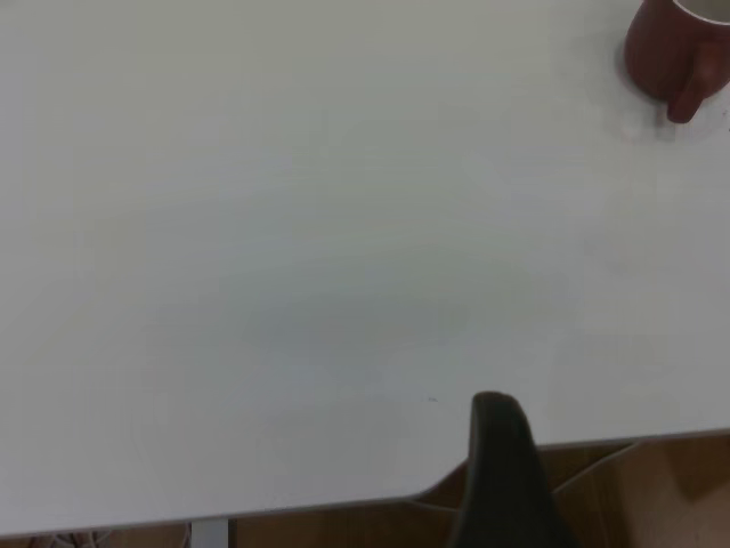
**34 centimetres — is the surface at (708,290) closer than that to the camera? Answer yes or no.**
No.

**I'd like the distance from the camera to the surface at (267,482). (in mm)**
~448 millimetres.

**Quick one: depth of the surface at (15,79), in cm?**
~58.9 centimetres.

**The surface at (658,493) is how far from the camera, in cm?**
~120.9 centimetres.

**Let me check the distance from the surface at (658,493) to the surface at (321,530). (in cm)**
~58.1 centimetres.

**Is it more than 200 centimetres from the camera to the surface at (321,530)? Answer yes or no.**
No.

